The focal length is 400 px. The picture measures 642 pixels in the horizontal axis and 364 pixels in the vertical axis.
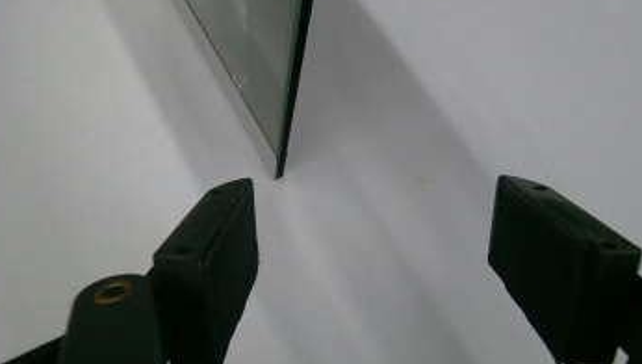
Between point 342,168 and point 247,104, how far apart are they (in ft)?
0.203

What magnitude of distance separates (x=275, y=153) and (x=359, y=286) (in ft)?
0.263

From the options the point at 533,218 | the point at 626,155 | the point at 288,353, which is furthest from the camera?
the point at 626,155

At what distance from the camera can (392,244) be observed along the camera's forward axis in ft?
0.690

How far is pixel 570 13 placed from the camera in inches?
9.56

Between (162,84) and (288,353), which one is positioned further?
(162,84)

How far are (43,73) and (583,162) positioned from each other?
31.7cm

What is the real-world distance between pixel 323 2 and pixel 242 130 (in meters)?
0.097

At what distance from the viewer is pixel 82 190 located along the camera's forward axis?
22.4 centimetres

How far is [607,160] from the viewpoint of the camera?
0.718 feet

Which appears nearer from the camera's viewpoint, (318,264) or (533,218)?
(533,218)

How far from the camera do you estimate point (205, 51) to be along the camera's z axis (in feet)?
0.797

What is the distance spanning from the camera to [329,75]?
0.775 feet

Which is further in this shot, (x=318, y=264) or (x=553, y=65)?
(x=553, y=65)

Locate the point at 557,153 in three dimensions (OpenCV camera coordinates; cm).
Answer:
(13.4, -1.6, 22.0)

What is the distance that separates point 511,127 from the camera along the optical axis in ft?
0.738

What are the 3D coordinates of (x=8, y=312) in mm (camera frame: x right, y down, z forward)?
(-157, 66, 209)

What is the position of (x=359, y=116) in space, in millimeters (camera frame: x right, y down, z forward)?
(22, -38, 229)

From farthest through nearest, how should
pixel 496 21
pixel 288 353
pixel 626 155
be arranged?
pixel 496 21 > pixel 626 155 > pixel 288 353

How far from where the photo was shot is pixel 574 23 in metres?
0.241

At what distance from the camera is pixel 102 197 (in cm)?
22.2

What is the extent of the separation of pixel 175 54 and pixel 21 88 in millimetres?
91

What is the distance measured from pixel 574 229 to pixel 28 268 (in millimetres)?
246
